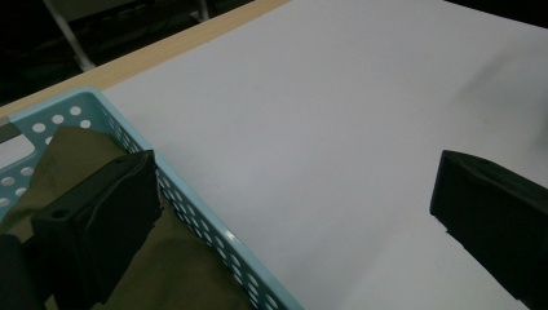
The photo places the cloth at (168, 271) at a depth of 15.2 cm.
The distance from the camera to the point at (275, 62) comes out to 39.2 cm.
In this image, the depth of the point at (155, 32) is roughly 162.4 cm.
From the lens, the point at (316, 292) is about 20.2 cm away.
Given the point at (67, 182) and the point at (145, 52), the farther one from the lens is the point at (145, 52).
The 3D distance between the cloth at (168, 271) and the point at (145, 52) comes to 40.3 cm.
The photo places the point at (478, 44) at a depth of 42.2 cm.
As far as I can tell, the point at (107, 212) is 6.5 cm from the camera.
